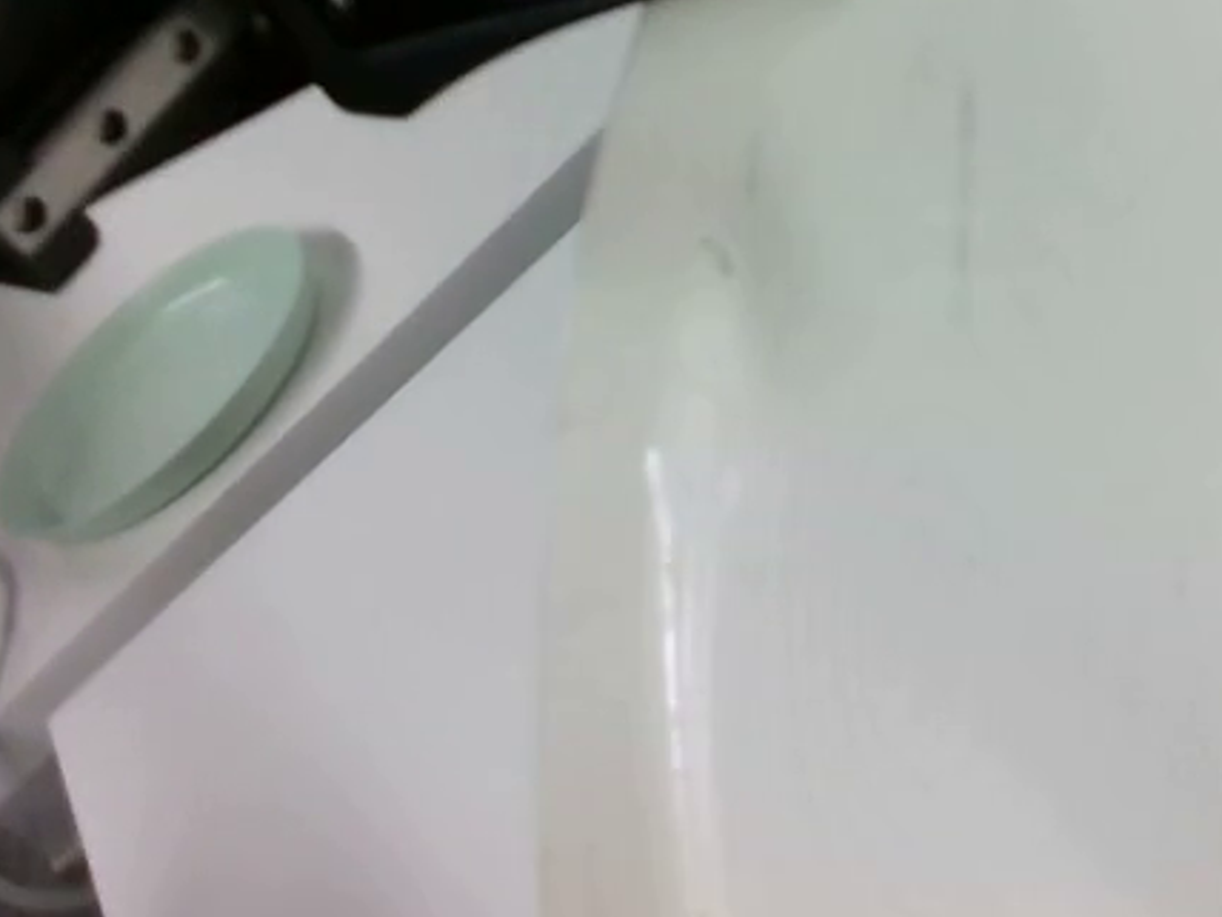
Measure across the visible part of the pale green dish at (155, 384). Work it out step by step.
Real span ≈ 16.6 cm
Edge pixels: (20, 533), (307, 246)
Apparent span = √((307 − 20)² + (533 − 246)²) = 406 px
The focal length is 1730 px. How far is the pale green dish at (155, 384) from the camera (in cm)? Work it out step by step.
Distance from the camera = focal length × real span / apparent span = 1730 × 16.6 / 406 = 70.7 cm
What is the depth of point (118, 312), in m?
0.792
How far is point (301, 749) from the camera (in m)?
0.561
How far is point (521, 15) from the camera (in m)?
0.214
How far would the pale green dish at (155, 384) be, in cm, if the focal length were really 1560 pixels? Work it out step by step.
Distance from the camera = focal length × real span / apparent span = 1560 × 16.6 / 406 = 63.8 cm
